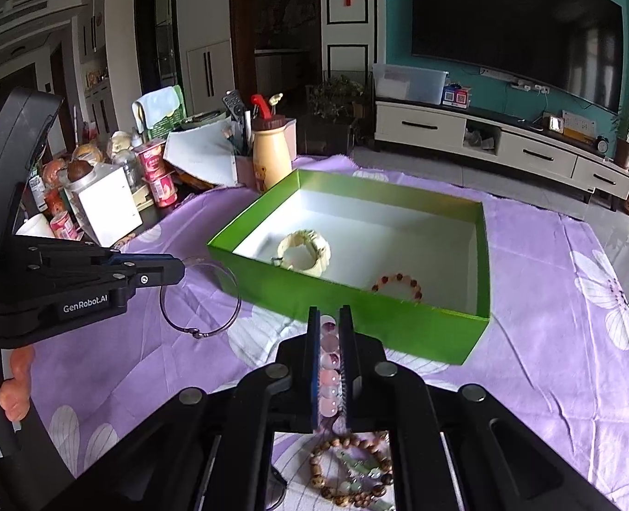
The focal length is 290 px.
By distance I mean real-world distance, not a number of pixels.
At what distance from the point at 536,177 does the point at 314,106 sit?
1.704 m

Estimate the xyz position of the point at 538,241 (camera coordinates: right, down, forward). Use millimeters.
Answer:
(372, -19, 366)

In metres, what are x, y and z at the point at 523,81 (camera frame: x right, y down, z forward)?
(1.428, -1.198, 1.281)

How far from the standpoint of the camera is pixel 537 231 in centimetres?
38.9

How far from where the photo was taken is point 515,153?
1405mm

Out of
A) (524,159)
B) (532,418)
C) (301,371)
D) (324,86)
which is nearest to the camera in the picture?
(301,371)

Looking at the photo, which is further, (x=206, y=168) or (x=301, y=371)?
(x=206, y=168)

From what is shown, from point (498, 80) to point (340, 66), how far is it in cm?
119.4

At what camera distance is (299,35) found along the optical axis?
9.941ft

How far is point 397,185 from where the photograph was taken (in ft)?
1.199

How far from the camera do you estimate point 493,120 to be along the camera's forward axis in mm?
1362

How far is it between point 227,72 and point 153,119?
227.6 centimetres

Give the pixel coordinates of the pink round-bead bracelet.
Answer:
(329, 379)

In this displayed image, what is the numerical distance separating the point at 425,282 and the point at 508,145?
5.594 feet

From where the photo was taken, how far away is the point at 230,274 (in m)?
0.295

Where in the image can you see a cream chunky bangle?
[305, 252]

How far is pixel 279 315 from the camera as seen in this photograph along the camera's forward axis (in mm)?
300

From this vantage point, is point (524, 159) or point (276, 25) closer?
point (524, 159)

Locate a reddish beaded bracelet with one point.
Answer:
(398, 286)

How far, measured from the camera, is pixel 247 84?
94.46 inches
